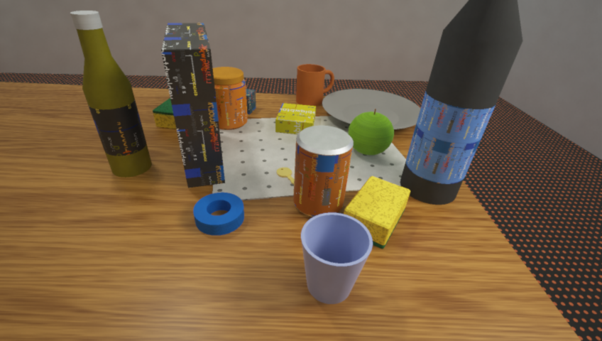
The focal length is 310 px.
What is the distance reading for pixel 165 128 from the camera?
633 millimetres

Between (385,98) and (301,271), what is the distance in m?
0.557

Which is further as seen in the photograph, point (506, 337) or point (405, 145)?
point (405, 145)

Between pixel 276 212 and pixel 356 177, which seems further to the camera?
pixel 356 177

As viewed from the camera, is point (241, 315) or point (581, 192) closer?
point (241, 315)

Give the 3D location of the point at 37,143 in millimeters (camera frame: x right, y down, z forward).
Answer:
(-475, -49, 564)

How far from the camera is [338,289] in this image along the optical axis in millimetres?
310

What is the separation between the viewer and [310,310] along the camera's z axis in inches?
12.76

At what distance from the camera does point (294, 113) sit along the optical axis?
2.137ft

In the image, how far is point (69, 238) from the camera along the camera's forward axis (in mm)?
387

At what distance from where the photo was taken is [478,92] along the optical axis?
373mm

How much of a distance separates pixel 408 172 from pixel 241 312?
0.313 meters

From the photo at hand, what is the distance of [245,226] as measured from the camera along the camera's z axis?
1.376 ft

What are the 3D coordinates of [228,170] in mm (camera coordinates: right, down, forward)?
(-121, -1, 521)

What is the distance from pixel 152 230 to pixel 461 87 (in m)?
0.426

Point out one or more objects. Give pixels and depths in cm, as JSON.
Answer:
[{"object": "key", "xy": [285, 173], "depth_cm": 51.5}, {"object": "sponge", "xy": [378, 208], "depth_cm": 40.4}, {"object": "bottle", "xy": [111, 100], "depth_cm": 42.6}, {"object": "mug", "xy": [312, 84], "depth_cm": 73.3}]

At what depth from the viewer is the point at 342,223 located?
339 millimetres

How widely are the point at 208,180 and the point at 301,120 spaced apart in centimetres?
23.5
